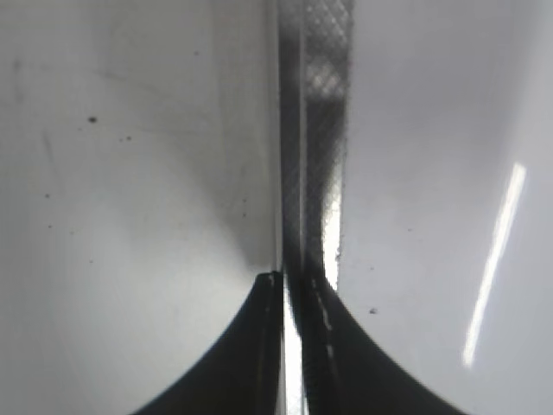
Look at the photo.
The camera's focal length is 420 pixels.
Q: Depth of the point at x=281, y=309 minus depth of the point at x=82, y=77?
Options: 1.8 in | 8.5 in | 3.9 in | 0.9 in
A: 0.9 in
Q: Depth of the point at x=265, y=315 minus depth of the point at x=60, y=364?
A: -0.8 in
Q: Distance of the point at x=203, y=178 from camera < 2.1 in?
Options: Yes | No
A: No
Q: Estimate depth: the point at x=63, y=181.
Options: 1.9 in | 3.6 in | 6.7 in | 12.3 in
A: 3.6 in
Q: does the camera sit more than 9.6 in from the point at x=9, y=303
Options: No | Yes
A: No
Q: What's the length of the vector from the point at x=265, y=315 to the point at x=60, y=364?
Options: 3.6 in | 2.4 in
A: 2.4 in
